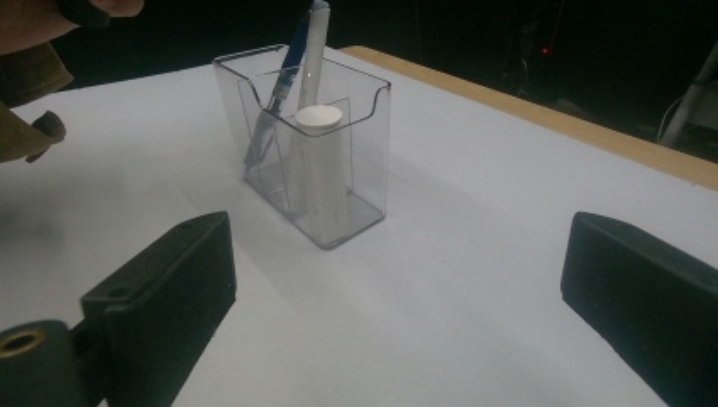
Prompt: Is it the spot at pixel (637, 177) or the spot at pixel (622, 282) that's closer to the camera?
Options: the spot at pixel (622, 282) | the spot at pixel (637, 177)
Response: the spot at pixel (622, 282)

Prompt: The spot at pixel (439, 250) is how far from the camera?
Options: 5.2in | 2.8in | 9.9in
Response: 9.9in

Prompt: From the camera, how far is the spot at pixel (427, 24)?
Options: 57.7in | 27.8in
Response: 57.7in

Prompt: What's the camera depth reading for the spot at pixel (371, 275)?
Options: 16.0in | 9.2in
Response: 9.2in

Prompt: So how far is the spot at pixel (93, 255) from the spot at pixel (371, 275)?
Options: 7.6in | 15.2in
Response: 7.6in

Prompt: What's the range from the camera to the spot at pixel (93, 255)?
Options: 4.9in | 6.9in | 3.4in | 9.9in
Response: 9.9in

